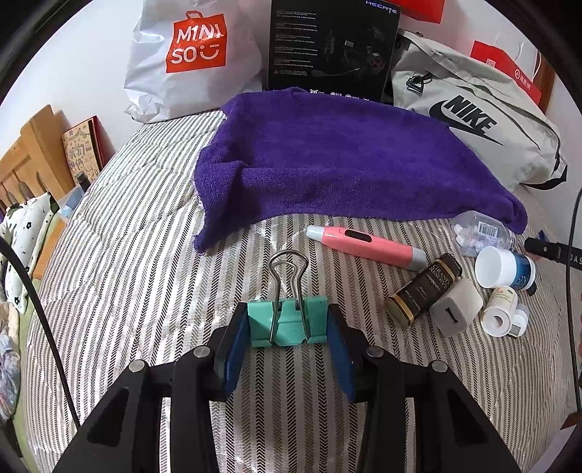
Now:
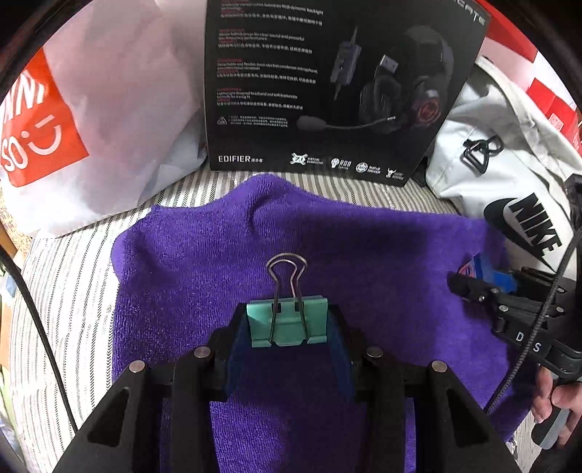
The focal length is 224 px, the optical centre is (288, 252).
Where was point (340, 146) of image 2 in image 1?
[334, 83]
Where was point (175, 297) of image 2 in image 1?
[256, 119]
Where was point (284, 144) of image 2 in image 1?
[305, 83]
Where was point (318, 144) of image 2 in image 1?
[323, 83]
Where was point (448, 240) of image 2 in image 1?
[399, 118]
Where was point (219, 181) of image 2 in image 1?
hidden
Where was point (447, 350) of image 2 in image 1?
[408, 157]
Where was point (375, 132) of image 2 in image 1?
[350, 76]
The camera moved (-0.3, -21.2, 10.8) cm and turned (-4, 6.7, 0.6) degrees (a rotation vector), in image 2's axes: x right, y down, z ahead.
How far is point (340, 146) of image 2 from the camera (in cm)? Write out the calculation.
In image 1: (334, 83)
Lens distortion: too large to triangulate
Depth: about 16.9 cm
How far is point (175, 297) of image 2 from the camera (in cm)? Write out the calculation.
In image 1: (256, 119)
Lens distortion: too large to triangulate
Depth: about 11.9 cm
